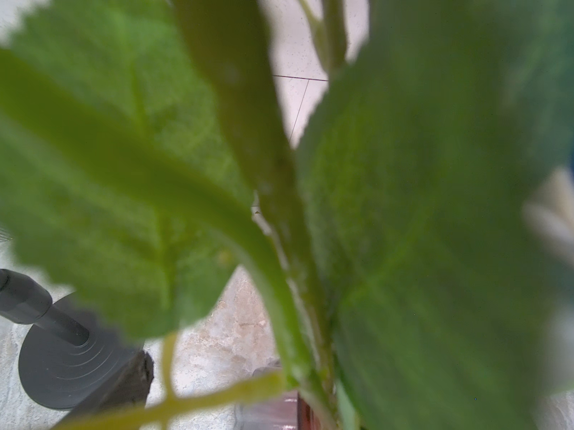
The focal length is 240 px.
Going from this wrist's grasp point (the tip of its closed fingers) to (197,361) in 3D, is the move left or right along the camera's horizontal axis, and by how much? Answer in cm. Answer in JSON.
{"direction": "left", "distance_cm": 9.1}

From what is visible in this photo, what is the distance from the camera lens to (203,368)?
0.26 meters

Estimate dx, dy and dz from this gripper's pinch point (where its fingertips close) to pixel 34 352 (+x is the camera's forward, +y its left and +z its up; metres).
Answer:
(0.113, 0.240, -0.073)

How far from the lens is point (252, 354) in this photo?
0.28m

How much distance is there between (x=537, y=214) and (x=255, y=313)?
294 mm

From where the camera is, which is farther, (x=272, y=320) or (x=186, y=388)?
(x=186, y=388)

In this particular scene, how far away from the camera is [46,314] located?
0.15 metres

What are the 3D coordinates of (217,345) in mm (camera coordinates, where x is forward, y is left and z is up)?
(273, 84, -145)

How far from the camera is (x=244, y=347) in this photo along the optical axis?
0.28 metres

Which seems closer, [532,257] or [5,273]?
[532,257]

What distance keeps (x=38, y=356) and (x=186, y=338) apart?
140mm

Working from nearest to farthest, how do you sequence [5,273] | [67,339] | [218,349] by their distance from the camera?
[5,273] → [67,339] → [218,349]

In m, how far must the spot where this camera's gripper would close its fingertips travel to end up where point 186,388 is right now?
0.21

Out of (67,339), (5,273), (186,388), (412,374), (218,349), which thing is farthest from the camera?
(218,349)

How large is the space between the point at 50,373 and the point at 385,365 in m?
0.31

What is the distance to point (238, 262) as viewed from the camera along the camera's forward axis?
2.93 inches

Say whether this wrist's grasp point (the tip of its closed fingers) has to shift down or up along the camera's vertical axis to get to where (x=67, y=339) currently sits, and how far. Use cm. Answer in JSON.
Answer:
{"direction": "down", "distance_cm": 5.4}

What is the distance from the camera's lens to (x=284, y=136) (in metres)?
0.06

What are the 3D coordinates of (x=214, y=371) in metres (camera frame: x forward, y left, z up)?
(0.257, 0.082, -0.165)

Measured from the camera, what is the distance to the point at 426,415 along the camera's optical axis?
2.61 inches

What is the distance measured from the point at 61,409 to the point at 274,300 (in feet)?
0.94

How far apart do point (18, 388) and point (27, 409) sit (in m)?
0.02

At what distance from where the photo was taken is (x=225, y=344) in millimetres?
276

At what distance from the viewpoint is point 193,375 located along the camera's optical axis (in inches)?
9.77

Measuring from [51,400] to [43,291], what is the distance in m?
0.13

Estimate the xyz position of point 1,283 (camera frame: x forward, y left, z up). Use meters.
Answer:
(0.120, 0.166, -0.037)
